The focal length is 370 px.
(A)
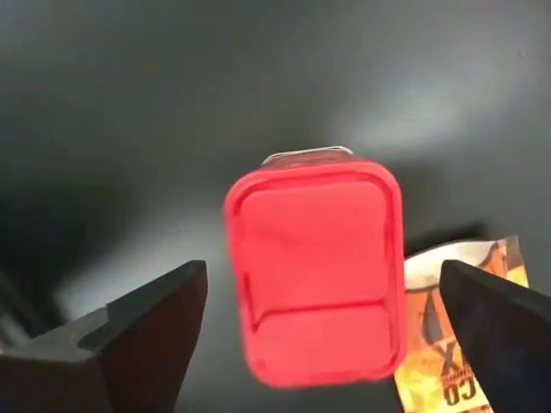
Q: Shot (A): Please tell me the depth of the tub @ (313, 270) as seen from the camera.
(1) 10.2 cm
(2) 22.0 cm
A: 1
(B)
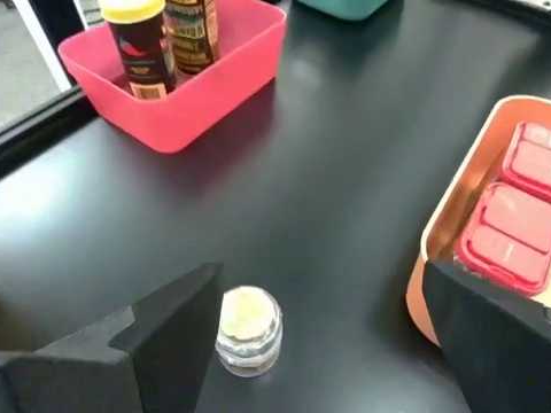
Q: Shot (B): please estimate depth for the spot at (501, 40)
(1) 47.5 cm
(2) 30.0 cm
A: 1
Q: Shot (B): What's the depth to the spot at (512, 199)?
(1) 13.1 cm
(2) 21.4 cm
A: 2
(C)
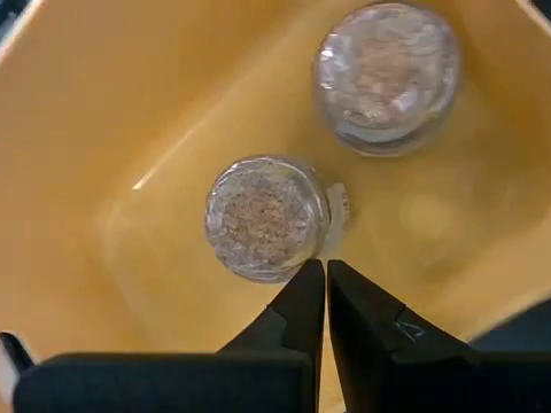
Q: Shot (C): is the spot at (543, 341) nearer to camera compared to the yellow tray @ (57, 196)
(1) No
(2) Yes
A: 2
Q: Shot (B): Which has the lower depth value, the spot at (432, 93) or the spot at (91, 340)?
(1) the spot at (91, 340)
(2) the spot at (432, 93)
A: 1
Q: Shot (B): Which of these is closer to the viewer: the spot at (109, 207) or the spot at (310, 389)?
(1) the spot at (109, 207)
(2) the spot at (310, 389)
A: 2
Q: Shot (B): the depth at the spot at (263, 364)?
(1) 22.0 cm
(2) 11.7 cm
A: 1
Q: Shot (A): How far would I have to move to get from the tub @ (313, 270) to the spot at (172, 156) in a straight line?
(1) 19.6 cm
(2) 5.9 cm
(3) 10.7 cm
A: 3
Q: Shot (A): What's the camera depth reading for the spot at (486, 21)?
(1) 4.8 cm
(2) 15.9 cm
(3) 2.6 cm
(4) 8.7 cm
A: 2
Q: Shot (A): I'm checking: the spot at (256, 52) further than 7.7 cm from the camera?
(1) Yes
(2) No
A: 1
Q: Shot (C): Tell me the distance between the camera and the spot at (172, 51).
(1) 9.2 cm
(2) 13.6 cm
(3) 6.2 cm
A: 2
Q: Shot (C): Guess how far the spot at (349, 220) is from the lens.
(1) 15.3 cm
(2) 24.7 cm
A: 1
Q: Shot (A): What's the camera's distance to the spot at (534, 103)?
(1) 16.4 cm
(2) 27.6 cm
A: 1
